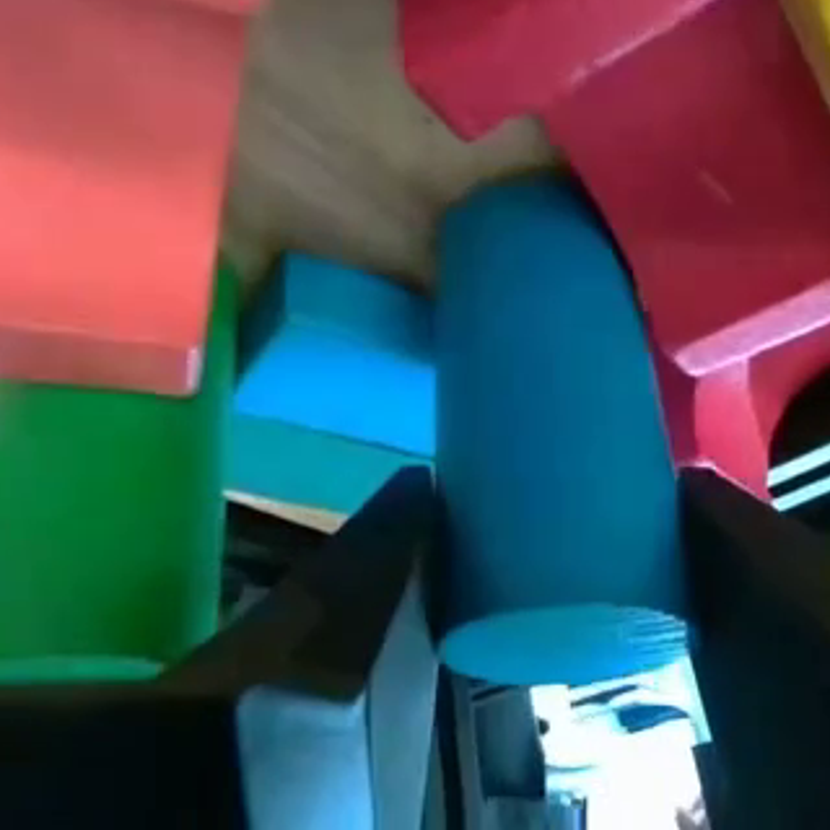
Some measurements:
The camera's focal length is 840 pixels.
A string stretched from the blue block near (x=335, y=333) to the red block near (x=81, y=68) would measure 5.1 cm.
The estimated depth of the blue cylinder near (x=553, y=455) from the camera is 8.7 cm.
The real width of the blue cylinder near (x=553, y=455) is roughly 2.5 cm.
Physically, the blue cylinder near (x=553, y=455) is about 6.2 cm in length.
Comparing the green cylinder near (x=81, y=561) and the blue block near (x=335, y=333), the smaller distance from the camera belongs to the green cylinder.
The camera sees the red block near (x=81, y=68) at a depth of 7.8 cm.
